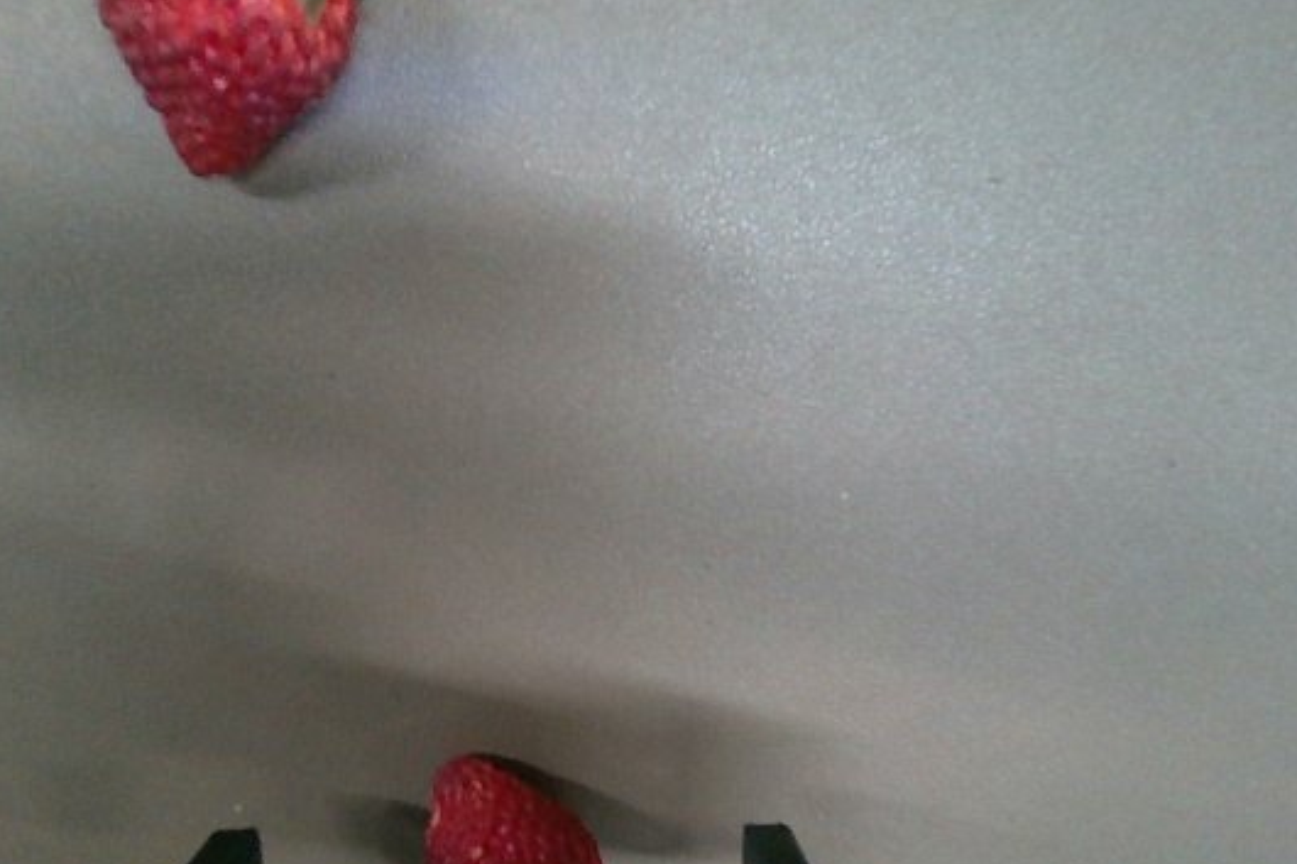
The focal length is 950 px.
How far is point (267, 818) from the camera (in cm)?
16.8
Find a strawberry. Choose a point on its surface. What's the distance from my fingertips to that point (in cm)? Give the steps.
Where the fingertips would meet: pixel (504, 855), depth ≈ 16.4 cm
Strawberry: pixel (231, 15), depth ≈ 11.4 cm
Ahead = object depth − fingertip depth = 11.4 − 16.4 = -5.0 cm
Right of the fingertips ≈ -3.0 cm
Down from the fingertips ≈ -12.0 cm
Straight-line distance = √(ahead² + right² + down²) = √((-5.0)² + (-3.0)² + (-12.0)²) = 13.3 cm
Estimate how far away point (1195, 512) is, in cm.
15.5
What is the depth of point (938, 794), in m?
0.169
